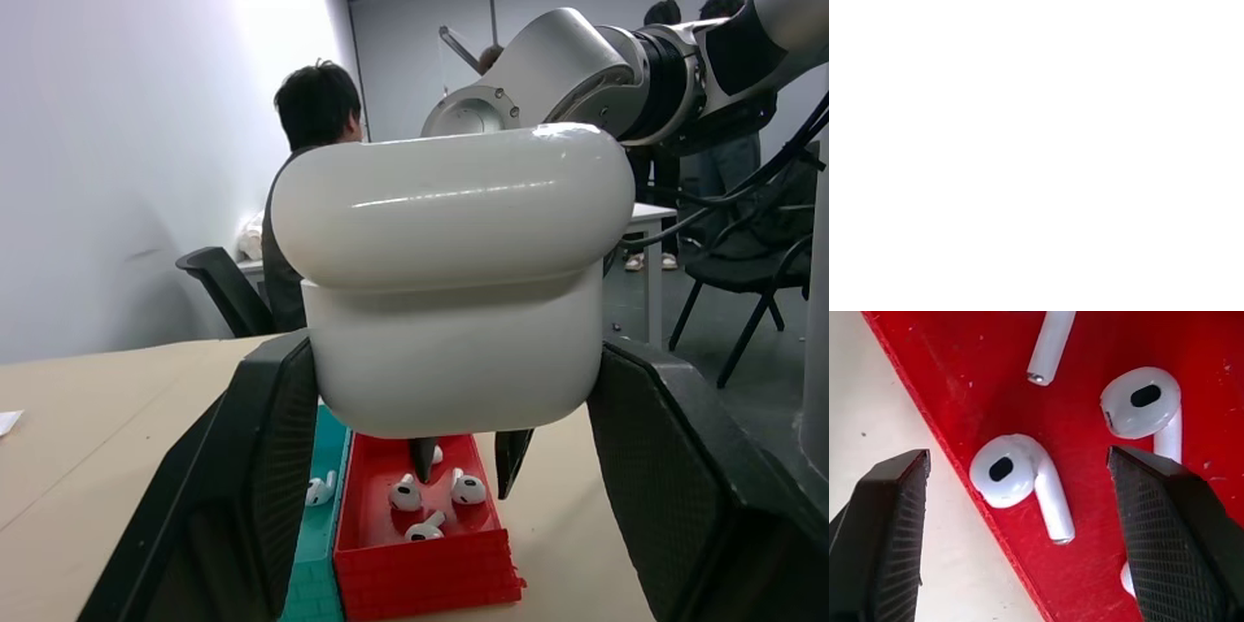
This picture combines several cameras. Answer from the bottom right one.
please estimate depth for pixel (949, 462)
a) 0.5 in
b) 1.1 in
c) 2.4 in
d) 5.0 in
d
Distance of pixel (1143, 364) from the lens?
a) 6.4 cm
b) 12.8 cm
b
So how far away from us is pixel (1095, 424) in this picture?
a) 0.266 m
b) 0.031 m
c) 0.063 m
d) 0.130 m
d
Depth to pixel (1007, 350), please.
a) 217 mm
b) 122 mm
b
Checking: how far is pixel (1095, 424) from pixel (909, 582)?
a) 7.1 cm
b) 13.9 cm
a
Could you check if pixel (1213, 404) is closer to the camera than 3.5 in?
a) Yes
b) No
b
